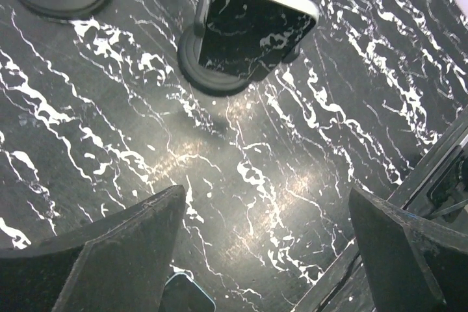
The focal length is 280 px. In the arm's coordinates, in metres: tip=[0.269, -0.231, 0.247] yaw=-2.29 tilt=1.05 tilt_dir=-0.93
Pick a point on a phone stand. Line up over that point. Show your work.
Phone stand: pixel (71, 13)
Spot straight below the gripper: (208, 194)
Error right in the picture ≈ -0.172 m
Error up in the picture ≈ 0.216 m
Picture right, in the arm's axes = (cos(yaw), sin(yaw)) = (cos(-2.29), sin(-2.29)) = (-0.659, -0.752)
Picture up, in the arm's axes = (-sin(yaw), cos(yaw)) = (0.752, -0.659)
Move = error right * picture right + error up * picture up = -0.172 * (-0.659, -0.752) + 0.216 * (0.752, -0.659) = (0.276, -0.013) m
New position = tip + move = (0.269, -0.231) + (0.276, -0.013) = (0.545, -0.244) m
Length of the move = sqrt(0.276^2 + (-0.013)^2) = 0.276 m
Already lined up (within 0.02 m)? 0.276 >= 0.02, so no
